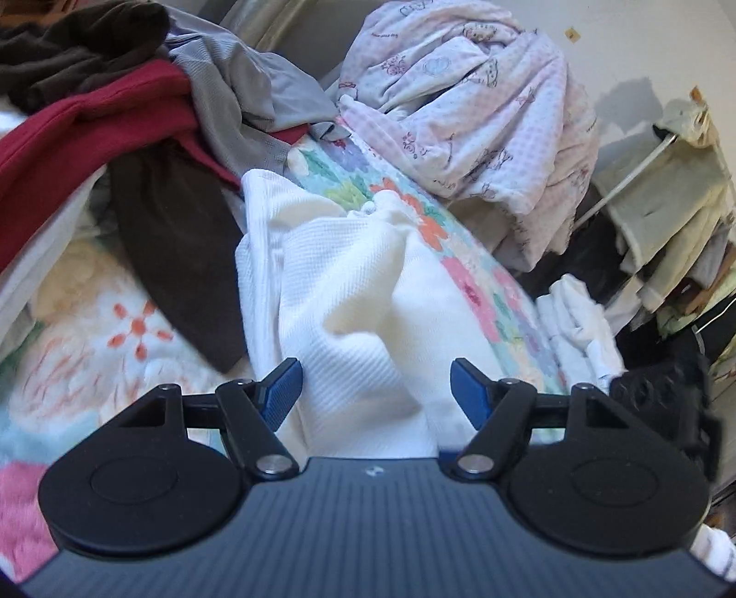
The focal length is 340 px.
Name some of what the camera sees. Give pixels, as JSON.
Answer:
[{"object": "floral quilt", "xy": [469, 285]}, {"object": "white waffle-knit garment", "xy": [350, 295]}]

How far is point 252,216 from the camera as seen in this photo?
231mm

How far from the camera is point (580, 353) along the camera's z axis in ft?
2.324

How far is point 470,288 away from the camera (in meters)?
0.574

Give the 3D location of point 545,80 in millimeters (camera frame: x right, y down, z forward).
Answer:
(475, -564, 730)

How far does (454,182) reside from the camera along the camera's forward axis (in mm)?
823

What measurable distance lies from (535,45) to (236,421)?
1109mm

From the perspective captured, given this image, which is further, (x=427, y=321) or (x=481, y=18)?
(x=481, y=18)

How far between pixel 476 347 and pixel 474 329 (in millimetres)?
24

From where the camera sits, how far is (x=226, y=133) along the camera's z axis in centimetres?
27.5

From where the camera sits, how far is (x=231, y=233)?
238 millimetres

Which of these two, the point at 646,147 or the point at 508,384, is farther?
the point at 646,147

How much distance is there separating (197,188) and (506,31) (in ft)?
3.321

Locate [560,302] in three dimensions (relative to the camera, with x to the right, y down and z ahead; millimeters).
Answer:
(506, 44, 830)

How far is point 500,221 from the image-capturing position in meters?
1.013

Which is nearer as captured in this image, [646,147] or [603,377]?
[603,377]

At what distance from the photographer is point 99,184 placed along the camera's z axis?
156mm

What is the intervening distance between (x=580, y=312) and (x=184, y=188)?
86.7 centimetres
